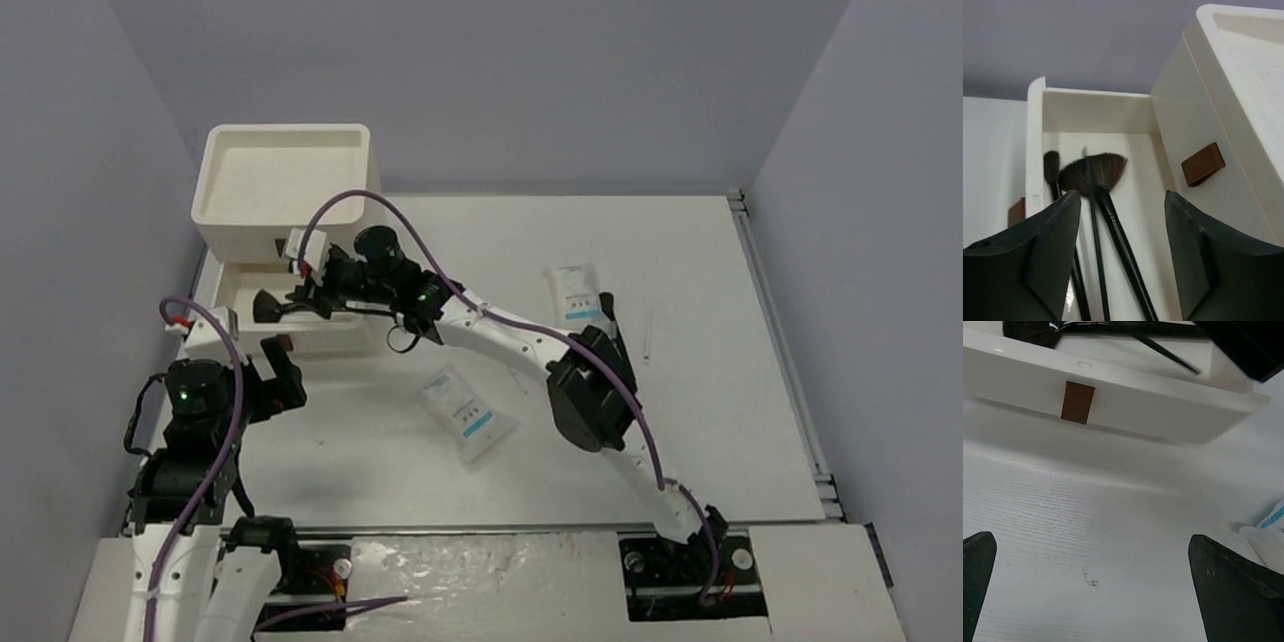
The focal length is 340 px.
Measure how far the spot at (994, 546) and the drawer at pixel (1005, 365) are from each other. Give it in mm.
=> about 135 mm
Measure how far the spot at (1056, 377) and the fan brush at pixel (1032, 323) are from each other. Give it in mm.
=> about 84 mm
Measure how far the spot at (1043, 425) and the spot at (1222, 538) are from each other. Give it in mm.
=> about 227 mm
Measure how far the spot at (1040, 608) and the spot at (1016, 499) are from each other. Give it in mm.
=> about 109 mm
